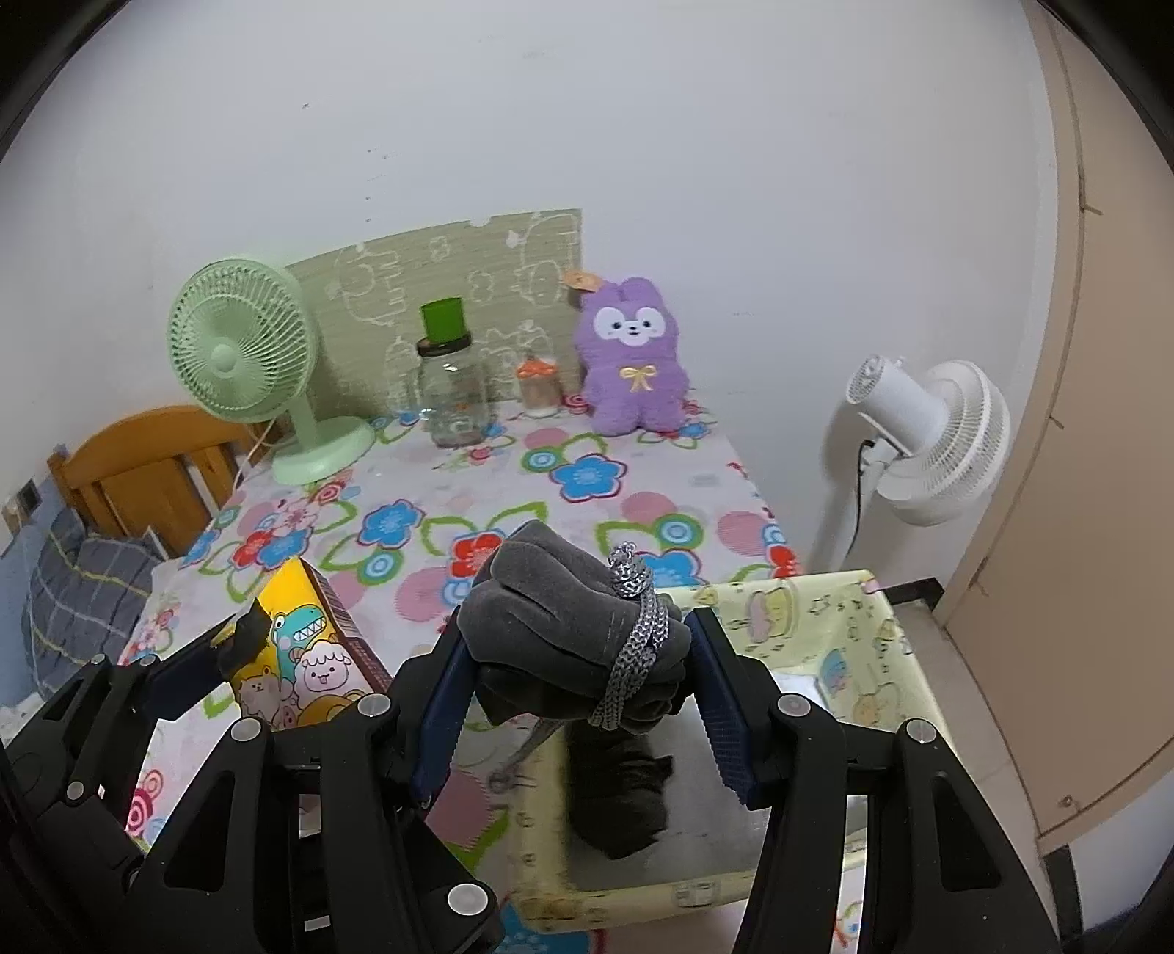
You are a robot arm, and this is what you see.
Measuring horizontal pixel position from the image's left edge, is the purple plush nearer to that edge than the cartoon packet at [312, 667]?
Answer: no
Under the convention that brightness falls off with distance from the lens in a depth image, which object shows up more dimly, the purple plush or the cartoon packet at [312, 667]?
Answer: the purple plush
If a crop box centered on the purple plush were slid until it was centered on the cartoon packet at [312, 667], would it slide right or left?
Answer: left
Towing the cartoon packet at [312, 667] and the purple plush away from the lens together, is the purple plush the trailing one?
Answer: no
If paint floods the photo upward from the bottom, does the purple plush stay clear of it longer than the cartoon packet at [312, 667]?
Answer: yes
